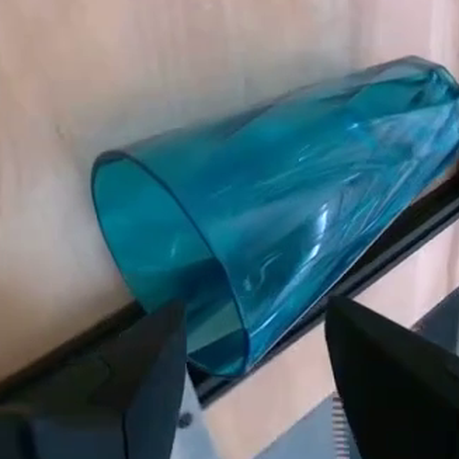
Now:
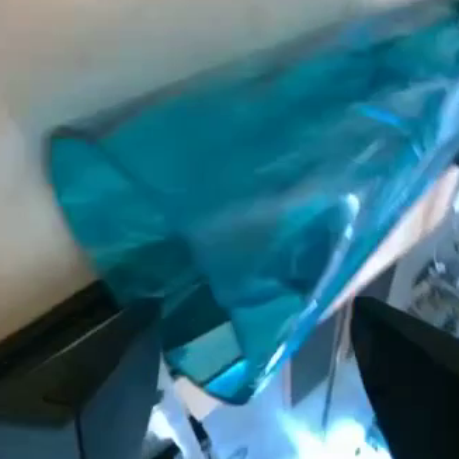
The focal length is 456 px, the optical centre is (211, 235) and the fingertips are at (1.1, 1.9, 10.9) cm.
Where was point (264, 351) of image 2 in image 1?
[256, 320]
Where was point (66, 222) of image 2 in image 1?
[104, 243]
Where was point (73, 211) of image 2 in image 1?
[111, 231]
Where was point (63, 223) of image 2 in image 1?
[102, 245]
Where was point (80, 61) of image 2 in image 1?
[119, 114]
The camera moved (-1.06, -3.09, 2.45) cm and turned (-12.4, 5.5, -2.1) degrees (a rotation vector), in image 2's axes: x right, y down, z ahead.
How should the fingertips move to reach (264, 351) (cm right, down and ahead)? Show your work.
In image 1: (256, 320)
Lens distortion: small
Without the rotation = (256, 320) rotated by (12.4, -5.5, 2.1) degrees = (210, 221)
Parallax in y = 221 - 351 = -130 px
Pixels from centre = 221 - 235 = -14 px
Depth = (focal length * move down - pixels from centre * move ahead) / parallax = (456 * (-3.09) - (-14) * 2.45) / (-130) = (-1409.04 - (-34.3)) / (-130) = -1374.74 / (-130) = 10.6 cm
Right of the camera = (x - centre x) * depth / focal length = (264 - 211) * 10.6 / 456 = 1.2 cm
Down from the camera = (y - centre y) * depth / focal length = (351 - 235) * 10.6 / 456 = 2.7 cm
From the fingertips = (right, down, depth) - fingertips = (1.2, 2.7, 10.6) - (1.1, 1.9, 10.9) = (0.1, 0.8, -0.3) cm
Between the fingers? yes
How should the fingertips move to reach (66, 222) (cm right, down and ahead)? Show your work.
In image 1: (104, 243)
Lens distortion: small
Without the rotation = (104, 243) rotated by (12.4, -5.5, 2.1) degrees = (55, 137)
Parallax in y = 137 - 222 = -85 px
Pixels from centre = 137 - 235 = -98 px
Depth = (focal length * move down - pixels from centre * move ahead) / parallax = (456 * (-3.09) - (-98) * 2.45) / (-85) = (-1409.04 - (-240.1)) / (-85) = -1168.94 / (-85) = 13.8 cm
Right of the camera = (x - centre x) * depth / focal length = (66 - 211) * 13.8 / 456 = -4.4 cm
Down from the camera = (y - centre y) * depth / focal length = (222 - 235) * 13.8 / 456 = -0.4 cm
From the fingertips = (right, down, depth) - fingertips = (-4.4, -0.4, 13.8) - (1.1, 1.9, 10.9) = (-5.5, -2.3, 2.9) cm
Between the fingers? no
